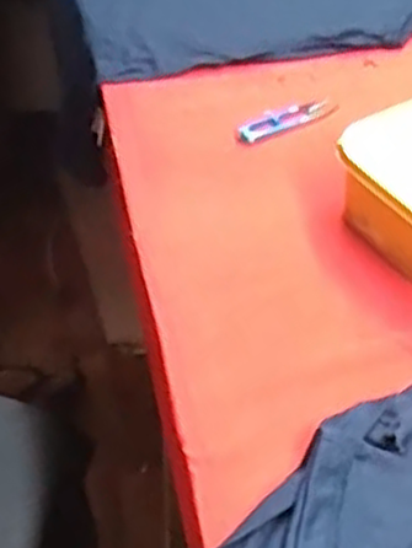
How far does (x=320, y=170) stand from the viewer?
0.762 metres

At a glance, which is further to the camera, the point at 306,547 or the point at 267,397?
the point at 267,397

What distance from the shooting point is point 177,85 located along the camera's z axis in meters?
0.853

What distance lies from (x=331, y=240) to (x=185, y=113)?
195 millimetres

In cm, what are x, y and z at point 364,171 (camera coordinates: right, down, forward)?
(11.5, -7.5, 66.8)

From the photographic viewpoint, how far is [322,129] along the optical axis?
806 mm

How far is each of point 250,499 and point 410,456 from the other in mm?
99

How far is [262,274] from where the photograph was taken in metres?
0.662

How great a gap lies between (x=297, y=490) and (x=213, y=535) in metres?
0.054

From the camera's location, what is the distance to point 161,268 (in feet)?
2.160

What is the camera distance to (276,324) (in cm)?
63.3

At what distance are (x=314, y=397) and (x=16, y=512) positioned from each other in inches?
10.33

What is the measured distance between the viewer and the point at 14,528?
27.69 inches

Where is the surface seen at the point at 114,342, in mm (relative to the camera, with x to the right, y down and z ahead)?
(-168, 128, 1743)

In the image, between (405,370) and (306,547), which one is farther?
(405,370)

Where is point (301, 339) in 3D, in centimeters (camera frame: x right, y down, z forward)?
(6.5, 4.5, 62.4)

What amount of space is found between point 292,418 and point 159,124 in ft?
1.056

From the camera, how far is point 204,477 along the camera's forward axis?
54.9cm

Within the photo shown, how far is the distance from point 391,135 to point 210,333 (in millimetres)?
211

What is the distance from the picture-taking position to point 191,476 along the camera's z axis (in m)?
0.550
